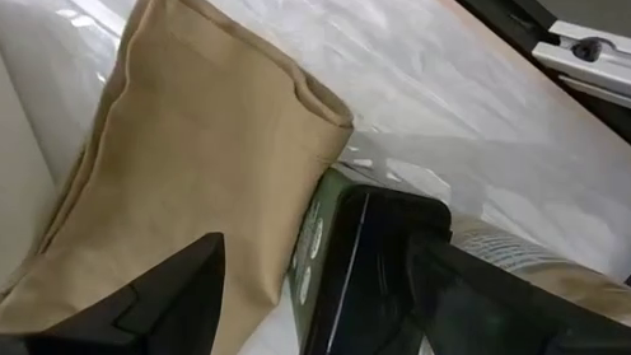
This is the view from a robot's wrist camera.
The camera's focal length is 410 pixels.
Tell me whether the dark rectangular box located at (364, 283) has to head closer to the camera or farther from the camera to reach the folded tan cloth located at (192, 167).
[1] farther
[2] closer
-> [1]
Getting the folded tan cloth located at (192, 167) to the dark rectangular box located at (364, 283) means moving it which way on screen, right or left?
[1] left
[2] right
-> [2]
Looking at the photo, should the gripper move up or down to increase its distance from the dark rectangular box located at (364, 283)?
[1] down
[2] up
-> [2]
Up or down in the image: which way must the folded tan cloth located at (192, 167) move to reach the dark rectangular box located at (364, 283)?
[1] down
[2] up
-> [1]
